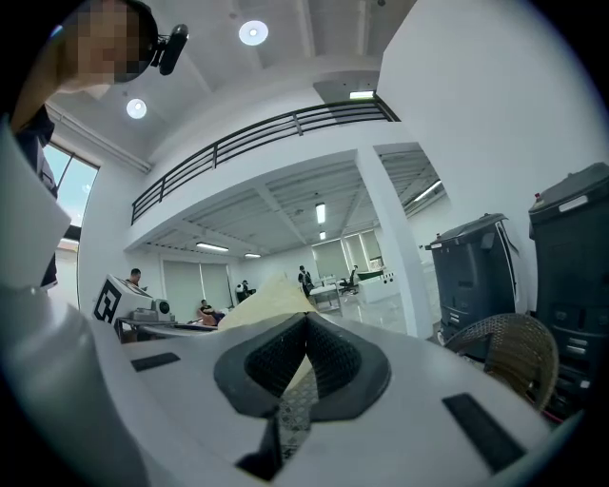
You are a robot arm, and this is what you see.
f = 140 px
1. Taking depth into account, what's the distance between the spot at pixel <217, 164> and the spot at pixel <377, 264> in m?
Roughly 6.40 metres in a straight line.
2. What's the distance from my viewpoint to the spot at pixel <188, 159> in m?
I'd estimate 2.13 metres.
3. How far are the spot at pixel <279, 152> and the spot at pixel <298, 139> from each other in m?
Somewhere around 0.33 metres.
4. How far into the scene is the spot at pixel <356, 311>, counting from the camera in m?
3.47 metres.
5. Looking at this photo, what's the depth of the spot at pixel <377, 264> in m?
Roughly 5.85 metres.
